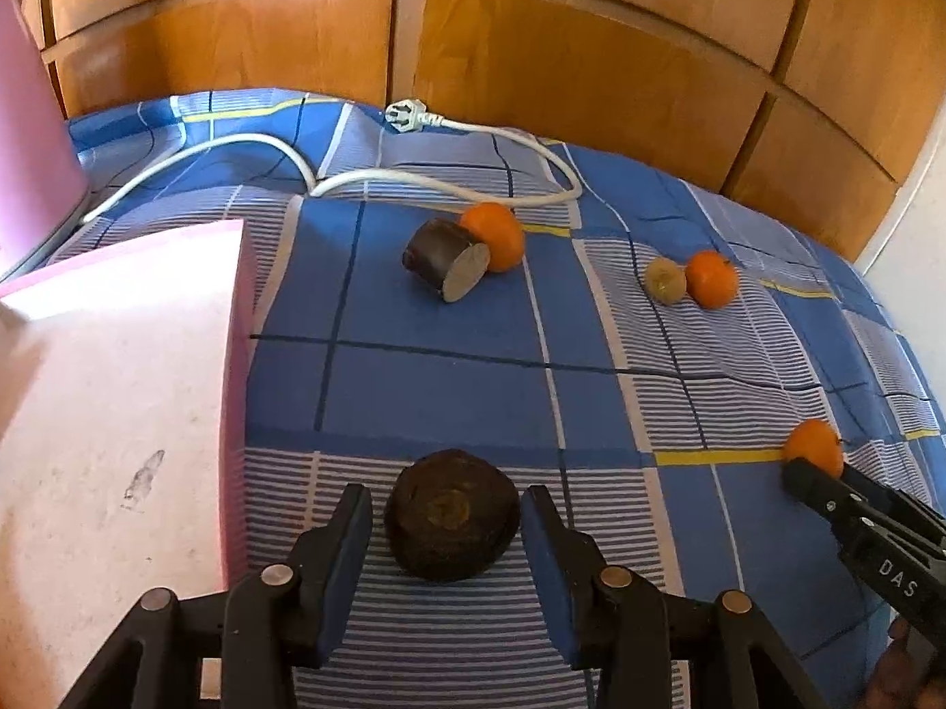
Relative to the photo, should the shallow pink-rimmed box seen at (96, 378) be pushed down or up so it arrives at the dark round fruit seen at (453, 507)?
down
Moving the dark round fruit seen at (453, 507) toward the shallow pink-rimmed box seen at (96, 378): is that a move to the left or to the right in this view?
left
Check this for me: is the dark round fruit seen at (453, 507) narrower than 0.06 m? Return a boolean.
true
